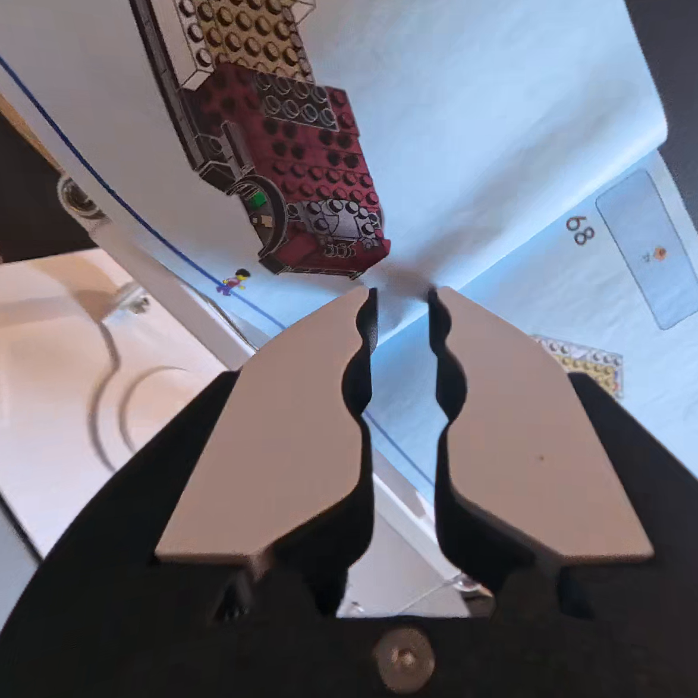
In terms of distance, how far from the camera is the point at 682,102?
11.8 centimetres

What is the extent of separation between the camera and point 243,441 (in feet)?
0.27

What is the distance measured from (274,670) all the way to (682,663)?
0.04 meters

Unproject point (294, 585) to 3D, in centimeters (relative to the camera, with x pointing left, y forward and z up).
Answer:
(0.6, 6.2, -2.9)

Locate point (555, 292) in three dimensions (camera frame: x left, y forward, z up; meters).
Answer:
(-0.065, 0.142, 0.018)

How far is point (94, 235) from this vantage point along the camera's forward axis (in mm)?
138

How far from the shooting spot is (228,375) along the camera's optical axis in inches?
3.91

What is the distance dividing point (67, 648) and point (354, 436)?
4.3cm

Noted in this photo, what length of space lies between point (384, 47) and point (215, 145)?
0.162 ft

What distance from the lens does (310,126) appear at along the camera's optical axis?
0.12m

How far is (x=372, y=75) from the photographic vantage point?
11.6cm

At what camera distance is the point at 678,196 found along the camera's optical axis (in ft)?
0.43

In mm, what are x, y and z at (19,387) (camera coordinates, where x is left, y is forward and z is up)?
(157, 255, -17)

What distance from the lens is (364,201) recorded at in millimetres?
130

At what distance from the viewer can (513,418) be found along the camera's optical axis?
0.08 m

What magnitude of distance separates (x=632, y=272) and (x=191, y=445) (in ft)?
0.44
